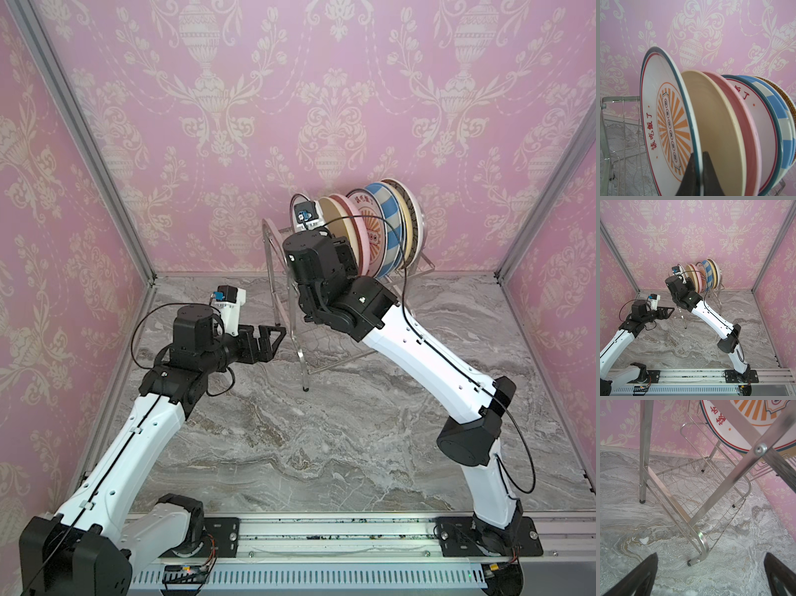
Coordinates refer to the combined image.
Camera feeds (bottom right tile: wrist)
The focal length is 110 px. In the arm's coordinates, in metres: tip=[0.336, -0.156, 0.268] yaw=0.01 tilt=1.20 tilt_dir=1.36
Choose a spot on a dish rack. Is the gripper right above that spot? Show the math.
Dish rack: pixel (646, 442)
Where the gripper would land: (660, 579)
Offset right in the picture ~ -0.105 m
Offset up in the picture ~ 0.176 m
Picture right, in the arm's axes = (cos(yaw), sin(yaw)) = (cos(0.01), sin(0.01)) = (1.000, 0.010)
Picture up, in the arm's axes = (-sin(yaw), cos(yaw)) = (-0.010, 1.000)
Move = offset right * picture right + offset up * picture up = -0.105 * (1.000, 0.010) + 0.176 * (-0.010, 1.000) = (-0.107, 0.175) m
Target = tip + move = (0.336, -0.156) + (-0.107, 0.175) = (0.229, 0.019) m
Distance to move = sqrt((-0.107)**2 + 0.175**2) = 0.205 m
Lined up (within 0.02 m)? 0.205 >= 0.02, so no
